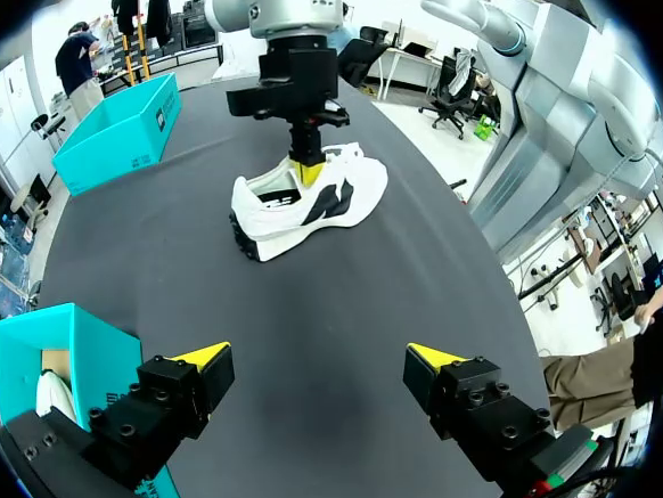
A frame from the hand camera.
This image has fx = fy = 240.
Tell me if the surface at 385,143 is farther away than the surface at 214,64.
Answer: No.
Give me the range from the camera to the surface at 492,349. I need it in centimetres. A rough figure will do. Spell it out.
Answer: Thirty-two centimetres.
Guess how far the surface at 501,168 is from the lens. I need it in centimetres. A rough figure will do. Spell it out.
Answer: Sixty centimetres.
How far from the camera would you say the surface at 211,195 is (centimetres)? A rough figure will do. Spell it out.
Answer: Thirty-nine centimetres.
